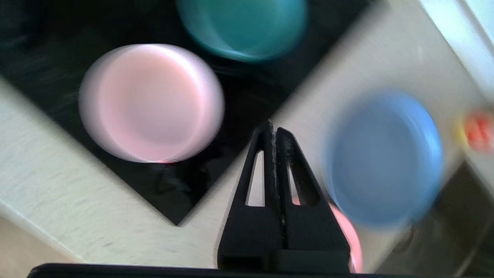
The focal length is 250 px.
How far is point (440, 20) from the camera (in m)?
0.409
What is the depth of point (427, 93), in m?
0.404
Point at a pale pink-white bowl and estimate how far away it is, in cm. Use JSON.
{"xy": [151, 102], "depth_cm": 30.3}
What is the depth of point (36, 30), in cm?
27.8
